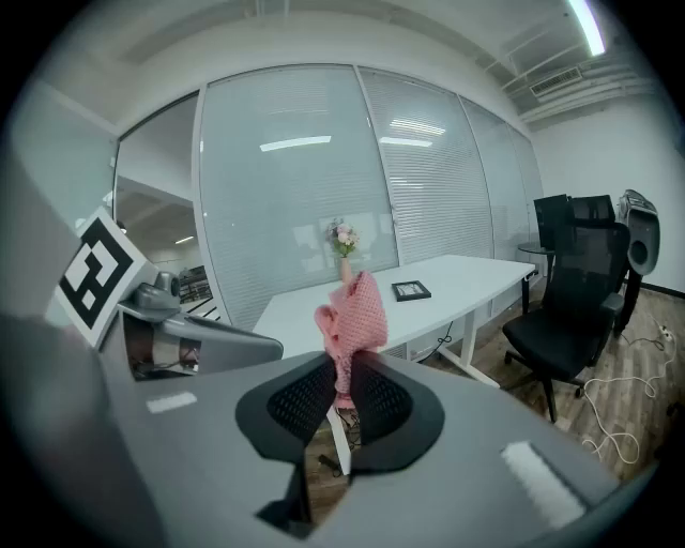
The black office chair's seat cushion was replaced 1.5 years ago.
Who is nearer to the camera, pixel x=363, y=371 or pixel x=412, y=337?
Answer: pixel x=363, y=371
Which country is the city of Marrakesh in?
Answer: Marrakesh is in Morocco.
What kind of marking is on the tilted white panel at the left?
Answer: a black and white square marker pattern
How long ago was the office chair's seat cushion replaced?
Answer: The office chair's seat cushion was replaced 1.5 years ago.
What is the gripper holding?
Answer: a pink cloth
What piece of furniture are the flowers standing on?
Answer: The flowers are standing on the white table.
How far into the scene is the pink cloth at x=352, y=317, counting from the camera in cm? A rough figure will do. Don't use digits.
Answer: ten centimetres
